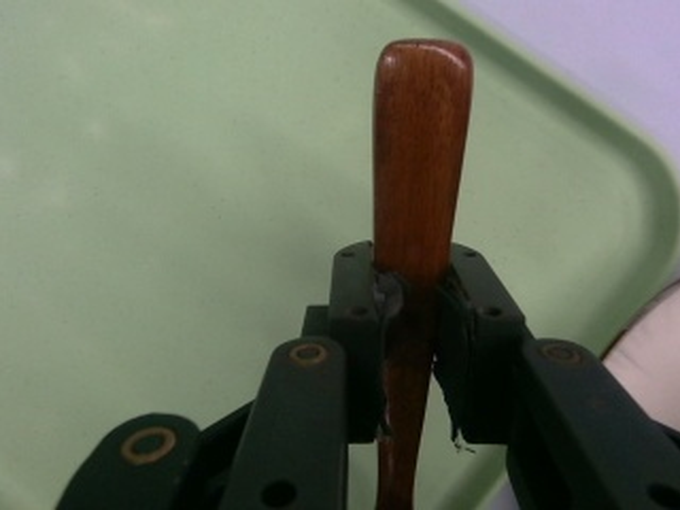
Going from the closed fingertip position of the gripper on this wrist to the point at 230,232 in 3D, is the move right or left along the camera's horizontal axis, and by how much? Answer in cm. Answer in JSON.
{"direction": "left", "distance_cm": 5.7}

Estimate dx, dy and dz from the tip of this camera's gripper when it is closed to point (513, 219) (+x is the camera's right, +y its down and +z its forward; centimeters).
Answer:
(4.8, -1.9, 5.2)

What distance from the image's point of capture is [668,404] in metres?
0.15

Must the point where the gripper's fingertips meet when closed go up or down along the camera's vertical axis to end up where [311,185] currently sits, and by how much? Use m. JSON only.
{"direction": "up", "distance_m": 0.032}

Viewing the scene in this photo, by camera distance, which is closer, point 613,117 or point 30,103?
point 613,117

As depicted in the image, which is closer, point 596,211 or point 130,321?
point 596,211

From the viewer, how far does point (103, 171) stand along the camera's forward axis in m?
0.19

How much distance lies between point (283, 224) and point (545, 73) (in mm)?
106

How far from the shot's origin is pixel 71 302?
0.633 ft

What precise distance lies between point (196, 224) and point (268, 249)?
30 millimetres

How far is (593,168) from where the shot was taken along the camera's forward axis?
0.16 m

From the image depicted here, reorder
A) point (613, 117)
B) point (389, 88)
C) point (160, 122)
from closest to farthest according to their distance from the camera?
point (389, 88)
point (613, 117)
point (160, 122)

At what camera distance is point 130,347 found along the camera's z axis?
19.0cm

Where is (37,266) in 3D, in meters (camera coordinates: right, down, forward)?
(-0.123, 0.005, 0.194)

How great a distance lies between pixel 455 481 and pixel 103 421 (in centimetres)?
14.3

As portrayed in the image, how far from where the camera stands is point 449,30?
0.16m

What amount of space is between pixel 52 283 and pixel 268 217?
0.10 metres

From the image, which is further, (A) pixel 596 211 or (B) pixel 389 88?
(A) pixel 596 211

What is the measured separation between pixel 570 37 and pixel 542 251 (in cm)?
7.7

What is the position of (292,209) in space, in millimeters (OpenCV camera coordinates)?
(-18, -17, 176)

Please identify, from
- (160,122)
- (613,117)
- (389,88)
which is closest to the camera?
(389,88)

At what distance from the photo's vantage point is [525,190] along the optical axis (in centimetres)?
16.2

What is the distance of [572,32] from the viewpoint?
0.16 m

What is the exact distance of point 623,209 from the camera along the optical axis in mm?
157

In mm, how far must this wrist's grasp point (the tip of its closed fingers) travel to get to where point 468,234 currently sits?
65

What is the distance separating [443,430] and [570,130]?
11.8cm

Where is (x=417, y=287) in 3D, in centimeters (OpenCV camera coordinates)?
(1.4, 0.6, 8.0)
